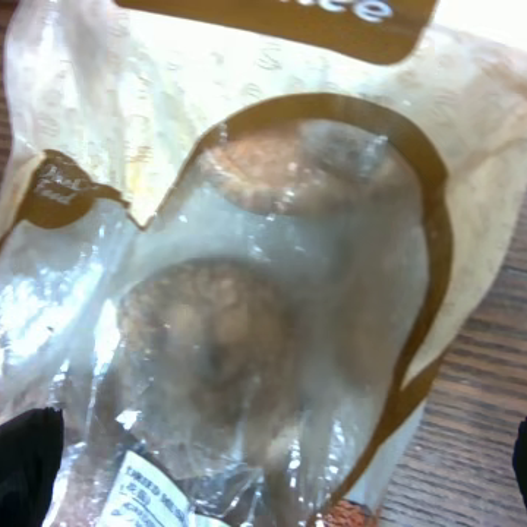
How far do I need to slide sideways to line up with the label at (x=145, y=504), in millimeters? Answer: Left by 37mm.
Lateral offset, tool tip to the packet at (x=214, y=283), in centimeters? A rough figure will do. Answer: Left by 2cm.
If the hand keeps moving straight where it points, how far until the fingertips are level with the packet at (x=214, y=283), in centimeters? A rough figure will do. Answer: Approximately 3cm.
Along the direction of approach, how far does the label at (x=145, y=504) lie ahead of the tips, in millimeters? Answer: Approximately 12mm.
